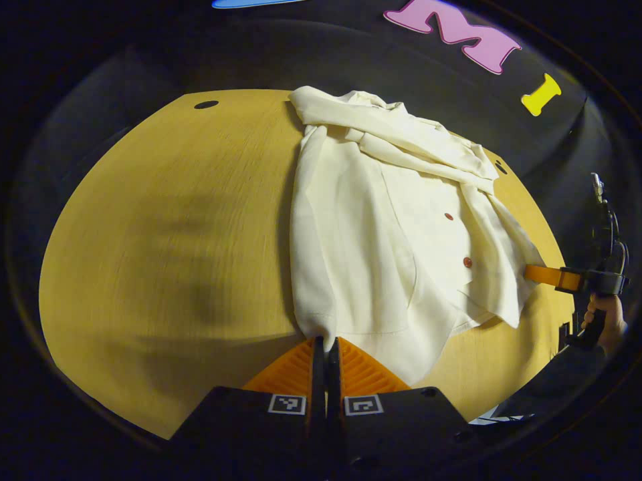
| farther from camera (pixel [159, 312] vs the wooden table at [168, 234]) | wooden table at [168, 234] |
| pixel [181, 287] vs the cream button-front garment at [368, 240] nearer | pixel [181, 287] |
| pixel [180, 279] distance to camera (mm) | 150 |
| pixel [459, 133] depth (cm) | 49.8 |
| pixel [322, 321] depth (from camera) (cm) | 14.2 |
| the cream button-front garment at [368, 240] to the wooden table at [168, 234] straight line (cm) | 19.1 |
